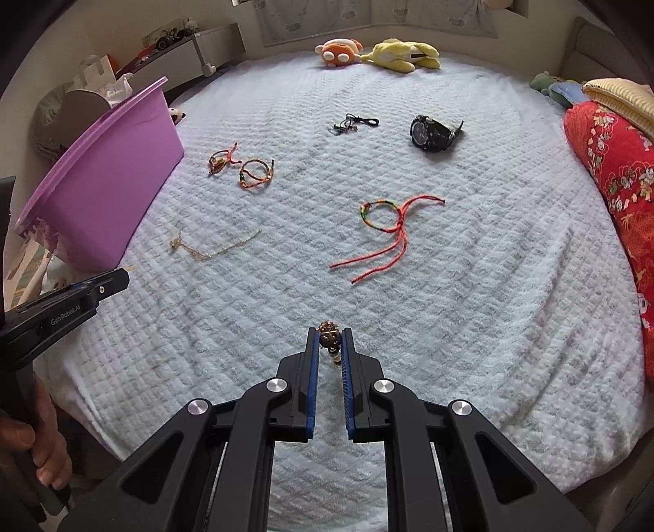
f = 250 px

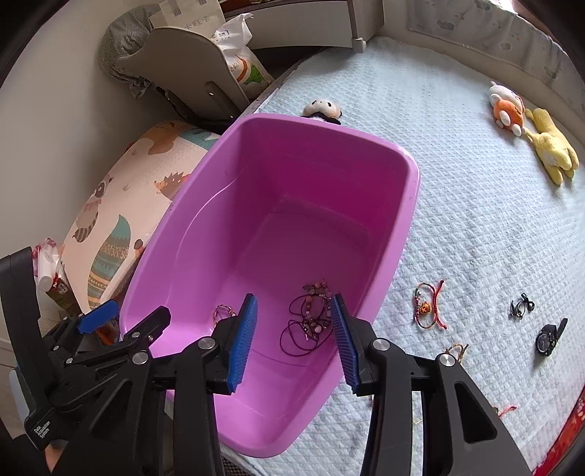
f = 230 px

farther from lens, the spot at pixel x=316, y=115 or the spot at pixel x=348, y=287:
spot at pixel x=316, y=115
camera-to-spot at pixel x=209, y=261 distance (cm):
34
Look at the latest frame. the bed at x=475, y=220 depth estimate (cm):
33
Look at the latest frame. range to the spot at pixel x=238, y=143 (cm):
29
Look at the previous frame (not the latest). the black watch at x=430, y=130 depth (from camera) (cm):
31
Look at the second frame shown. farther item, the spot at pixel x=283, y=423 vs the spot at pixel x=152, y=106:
spot at pixel x=152, y=106
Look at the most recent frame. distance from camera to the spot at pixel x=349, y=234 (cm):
38
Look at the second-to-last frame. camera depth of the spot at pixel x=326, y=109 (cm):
42
